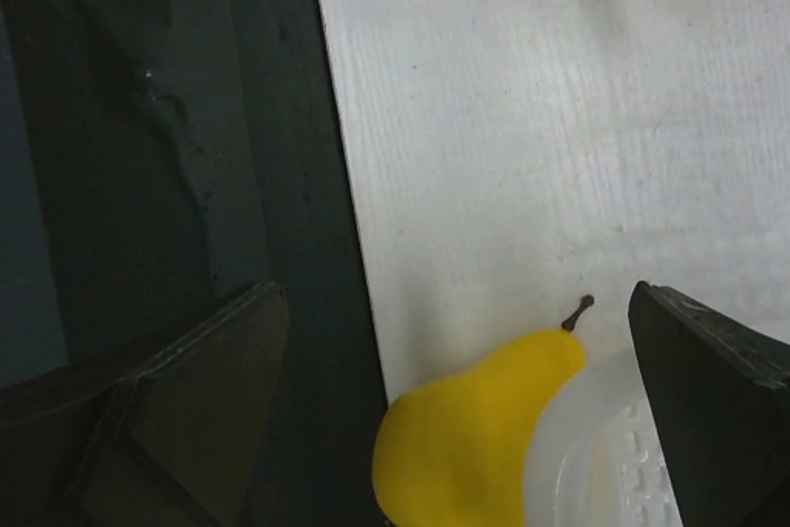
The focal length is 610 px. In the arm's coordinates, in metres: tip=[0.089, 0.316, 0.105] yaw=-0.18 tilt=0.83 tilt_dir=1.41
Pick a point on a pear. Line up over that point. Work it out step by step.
Pear: pixel (470, 452)
Spot straight below the gripper: (455, 245)
Error right in the picture: about 0.006 m
Error up in the picture: about -0.063 m
Picture right, in the arm's axes = (cos(yaw), sin(yaw)) = (cos(-0.18), sin(-0.18)) = (0.984, -0.179)
Picture up, in the arm's axes = (-sin(yaw), cos(yaw)) = (0.179, 0.984)
Move = error right * picture right + error up * picture up = 0.006 * (0.984, -0.179) + (-0.063) * (0.179, 0.984) = (-0.005, -0.063) m
Goal = tip + move = (0.089, 0.316) + (-0.005, -0.063) = (0.084, 0.253) m
Distance to move = sqrt((-0.005)^2 + (-0.063)^2) = 0.063 m
Lined up before moving (within 0.02 m)? 0.063 >= 0.02, so no
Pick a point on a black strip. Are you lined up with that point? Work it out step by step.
Black strip: pixel (169, 150)
Spot straight below the gripper: (455, 245)
Error right in the picture: about -0.121 m
Error up in the picture: about 0.039 m
Picture right, in the arm's axes = (cos(yaw), sin(yaw)) = (cos(-0.18), sin(-0.18)) = (0.984, -0.179)
Picture up, in the arm's axes = (-sin(yaw), cos(yaw)) = (0.179, 0.984)
Move = error right * picture right + error up * picture up = -0.121 * (0.984, -0.179) + 0.039 * (0.179, 0.984) = (-0.112, 0.060) m
Goal = tip + move = (0.089, 0.316) + (-0.112, 0.060) = (-0.023, 0.376) m
Distance to move = sqrt((-0.112)^2 + 0.060^2) = 0.127 m
Lined up (within 0.02 m)? 0.127 >= 0.02, so no
